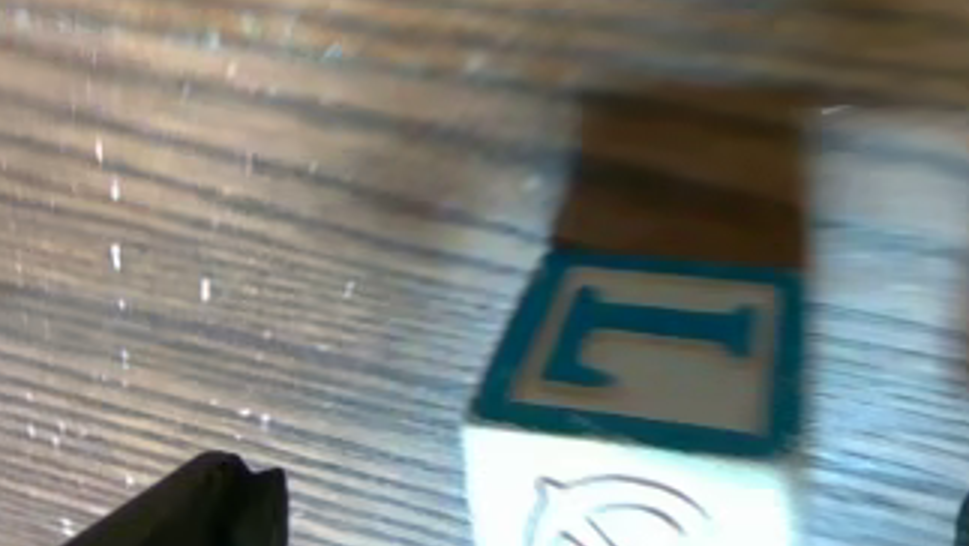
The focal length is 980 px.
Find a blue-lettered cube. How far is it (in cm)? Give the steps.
Location: (631, 433)
Edges: (466, 459), (792, 489)
Size in the image = sqrt((792 - 466)^2 + (489 - 459)^2) = 327 px
Real size: about 2.8 cm
Depth = focal length * real size / size in the image = 980 * 2.8 / 327 = 8.4 cm
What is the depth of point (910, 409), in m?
0.109
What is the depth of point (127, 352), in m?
0.134
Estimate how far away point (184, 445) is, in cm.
13.9
